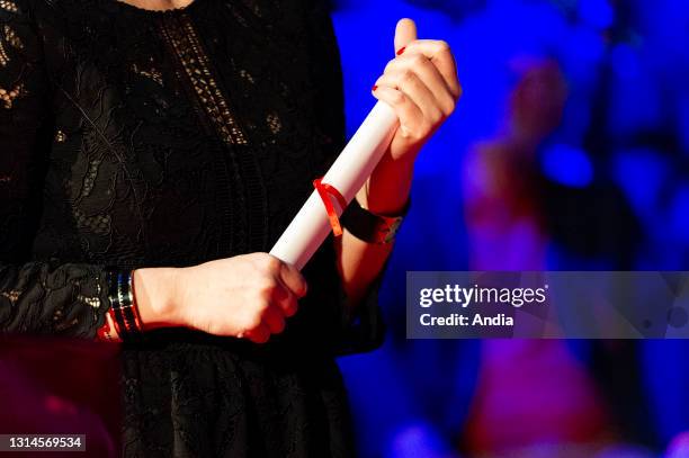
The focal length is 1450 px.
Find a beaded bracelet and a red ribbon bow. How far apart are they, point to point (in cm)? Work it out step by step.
Beaded bracelet: at (123, 304), depth ≈ 136.2 cm
Red ribbon bow: at (329, 205), depth ≈ 133.6 cm
Offset in the image plane ≈ 21.5 cm
Depth offset = 136.2 − 133.6 = 2.6 cm
Total distance = √(offset in the image plane² + depth offset²) = √(21.5² + 2.6²) = 21.7 cm
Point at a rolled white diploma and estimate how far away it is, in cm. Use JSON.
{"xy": [342, 182], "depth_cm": 134.8}
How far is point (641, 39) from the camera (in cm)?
203.7
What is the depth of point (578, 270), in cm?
202.4
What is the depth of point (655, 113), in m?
2.043
